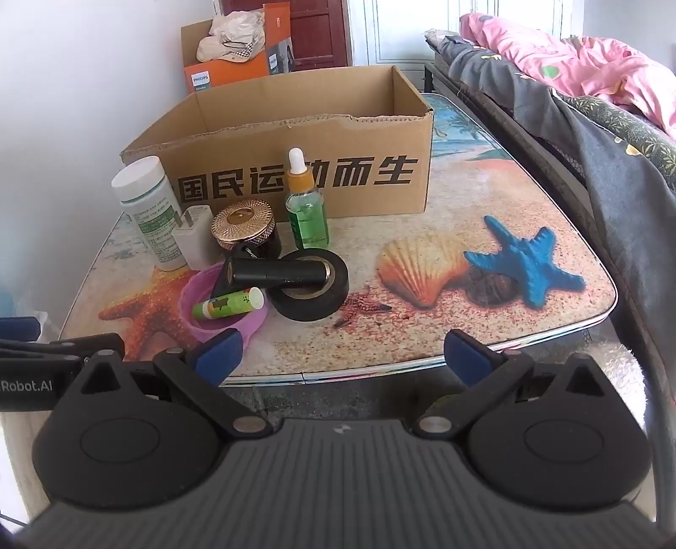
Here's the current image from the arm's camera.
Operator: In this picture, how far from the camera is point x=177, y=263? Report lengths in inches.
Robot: 11.2 in.
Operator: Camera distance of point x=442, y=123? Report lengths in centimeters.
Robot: 48.8 cm.
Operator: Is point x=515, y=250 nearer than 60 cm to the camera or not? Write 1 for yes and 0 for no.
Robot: 1
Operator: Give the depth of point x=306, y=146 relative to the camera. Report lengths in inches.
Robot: 10.2 in.
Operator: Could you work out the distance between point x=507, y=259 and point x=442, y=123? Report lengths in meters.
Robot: 0.326 m.
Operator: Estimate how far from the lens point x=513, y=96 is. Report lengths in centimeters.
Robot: 48.7 cm.
